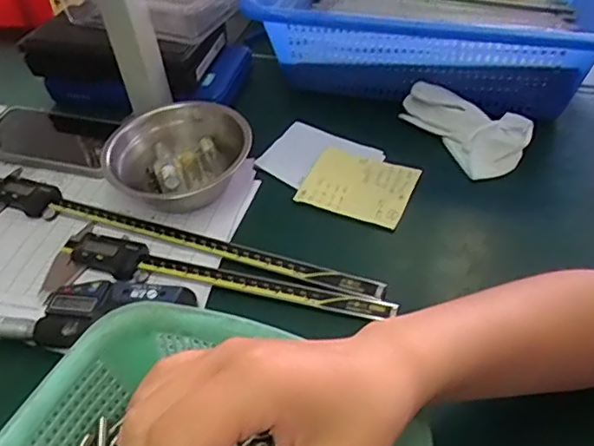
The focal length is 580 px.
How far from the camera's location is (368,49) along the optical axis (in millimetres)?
543

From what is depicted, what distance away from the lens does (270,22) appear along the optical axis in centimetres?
54.4

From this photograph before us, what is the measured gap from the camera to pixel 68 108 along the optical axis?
2.086 feet

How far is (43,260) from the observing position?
1.598 ft

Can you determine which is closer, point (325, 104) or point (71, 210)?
point (71, 210)

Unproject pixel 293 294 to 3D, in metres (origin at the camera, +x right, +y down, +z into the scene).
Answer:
(-0.003, 0.055, 0.443)

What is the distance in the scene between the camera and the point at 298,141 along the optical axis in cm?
56.1

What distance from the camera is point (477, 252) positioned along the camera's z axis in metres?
0.472

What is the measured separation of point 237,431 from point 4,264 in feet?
1.220

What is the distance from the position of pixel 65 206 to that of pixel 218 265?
16.3cm

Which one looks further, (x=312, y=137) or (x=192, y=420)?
(x=312, y=137)

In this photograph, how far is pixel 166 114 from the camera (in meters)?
0.519

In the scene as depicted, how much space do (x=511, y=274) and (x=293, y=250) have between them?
0.644 ft

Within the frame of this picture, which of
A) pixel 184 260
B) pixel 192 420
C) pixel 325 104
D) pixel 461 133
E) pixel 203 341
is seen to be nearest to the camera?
pixel 192 420

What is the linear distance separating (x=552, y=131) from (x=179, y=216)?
34.5cm

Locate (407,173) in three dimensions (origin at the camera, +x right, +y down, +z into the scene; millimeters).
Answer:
(99, -45, 518)

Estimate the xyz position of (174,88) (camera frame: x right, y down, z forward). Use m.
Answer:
(-0.120, -0.133, 0.572)

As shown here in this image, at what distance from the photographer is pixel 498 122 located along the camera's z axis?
51.4 centimetres

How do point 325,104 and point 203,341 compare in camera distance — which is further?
point 325,104

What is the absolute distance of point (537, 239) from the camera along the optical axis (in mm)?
509

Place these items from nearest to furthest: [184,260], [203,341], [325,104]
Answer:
1. [203,341]
2. [184,260]
3. [325,104]

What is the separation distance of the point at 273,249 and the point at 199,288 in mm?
123

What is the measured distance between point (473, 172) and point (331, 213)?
134 mm
